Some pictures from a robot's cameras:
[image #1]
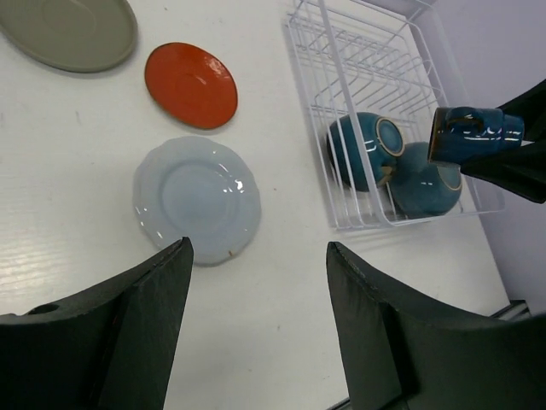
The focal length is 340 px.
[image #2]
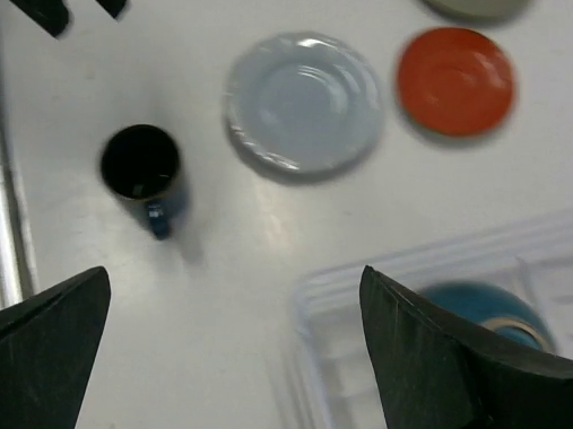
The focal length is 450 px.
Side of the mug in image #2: left.
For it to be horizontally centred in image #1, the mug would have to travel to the left.
